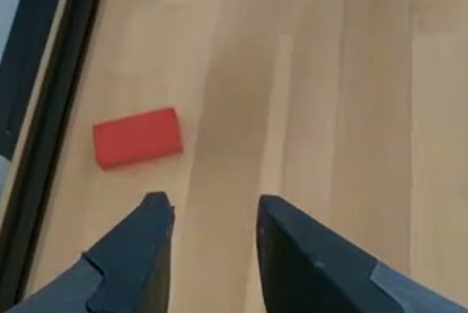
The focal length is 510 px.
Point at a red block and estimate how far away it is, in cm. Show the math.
Pixel: (135, 139)
Edge pixels: (95, 148), (178, 129)
Apparent size = sqrt((178 - 95)^2 + (148 - 129)^2) = 85 px
Actual size: about 6.0 cm
Distance = focal length * actual size / apparent size = 510 * 6.0 / 85 = 36.0 cm
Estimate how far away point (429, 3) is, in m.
0.368
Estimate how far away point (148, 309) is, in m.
0.071
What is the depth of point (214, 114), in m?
0.367
